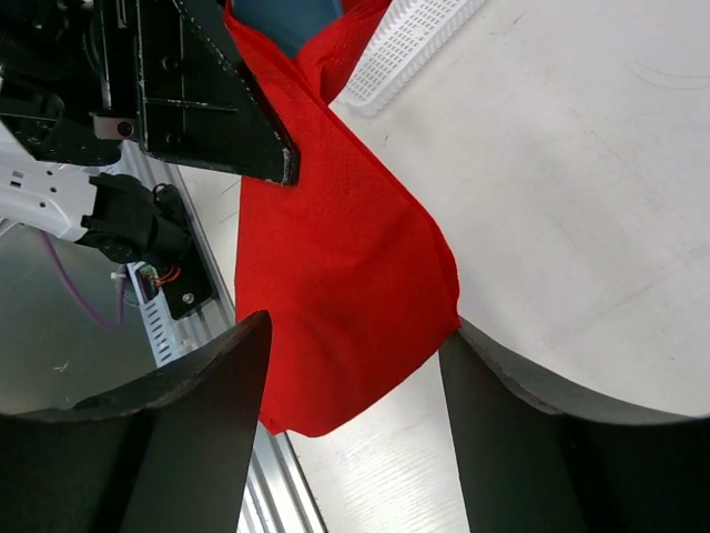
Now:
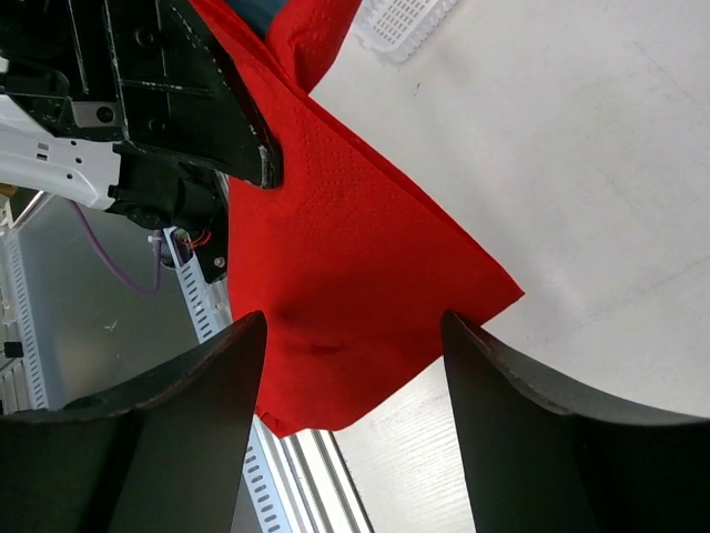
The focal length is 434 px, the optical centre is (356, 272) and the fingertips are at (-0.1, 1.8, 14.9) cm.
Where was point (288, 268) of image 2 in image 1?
[297, 260]
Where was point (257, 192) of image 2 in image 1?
[275, 190]
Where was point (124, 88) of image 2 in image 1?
[148, 105]
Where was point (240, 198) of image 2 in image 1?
[253, 199]
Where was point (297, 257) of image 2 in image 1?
[305, 248]
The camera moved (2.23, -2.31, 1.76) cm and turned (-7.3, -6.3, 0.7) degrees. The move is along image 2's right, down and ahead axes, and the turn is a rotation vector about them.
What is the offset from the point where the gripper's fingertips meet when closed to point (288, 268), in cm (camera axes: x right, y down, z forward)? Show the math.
Match in image 1: (297, 260)
Lens distortion: small
With the camera's turn undone = (297, 260) rotated by (7.3, 6.3, -0.7) degrees = (344, 205)
Disparity in y = 205 - 268 = -63 px
Pixels from centre = 205 - 272 = -67 px
Depth = (focal length * move down - pixels from centre * move ahead) / disparity = (434 * (-2.31) - (-67) * 1.76) / (-63) = (-1002.54 - (-117.92)) / (-63) = -884.62 / (-63) = 14.0 cm
Right of the camera = (x - centre x) * depth / focal length = (288 - 356) * 14.0 / 434 = -2.2 cm
Down from the camera = (y - centre y) * depth / focal length = (268 - 272) * 14.0 / 434 = -0.1 cm
From the fingertips = (right, down, depth) - fingertips = (-2.2, -0.1, 14.0) - (-0.1, 1.8, 14.9) = (-2.1, -1.9, -0.9) cm
Is that point where the fingertips would close? no
